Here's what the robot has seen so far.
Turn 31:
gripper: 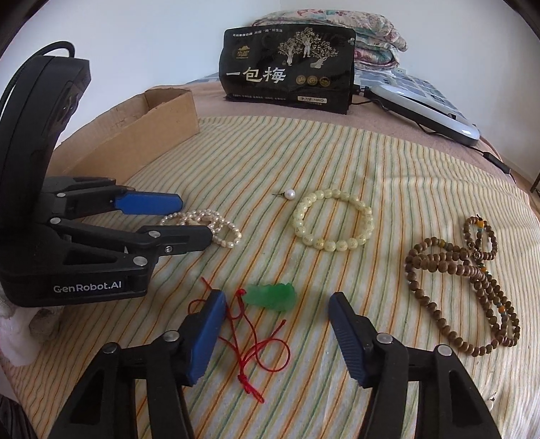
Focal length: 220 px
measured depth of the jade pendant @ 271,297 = 119 mm
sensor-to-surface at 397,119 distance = 304 mm
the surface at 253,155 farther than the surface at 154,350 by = 161 mm
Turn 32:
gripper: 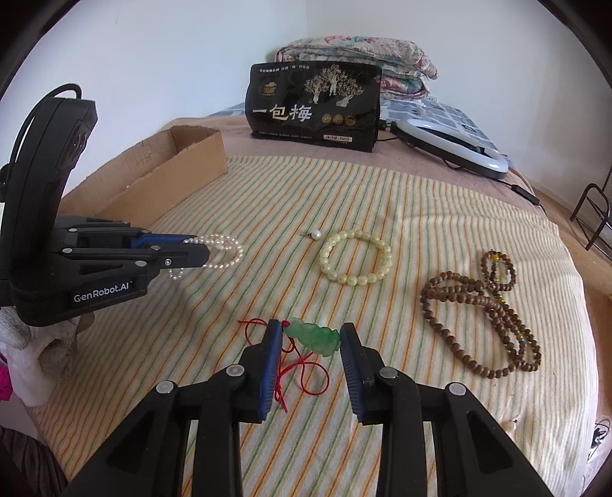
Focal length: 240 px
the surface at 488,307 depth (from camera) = 145 mm
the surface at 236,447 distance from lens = 44 mm
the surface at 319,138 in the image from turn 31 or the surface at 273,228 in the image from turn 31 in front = The surface at 273,228 in the image from turn 31
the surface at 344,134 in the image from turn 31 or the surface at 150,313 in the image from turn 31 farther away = The surface at 344,134 in the image from turn 31
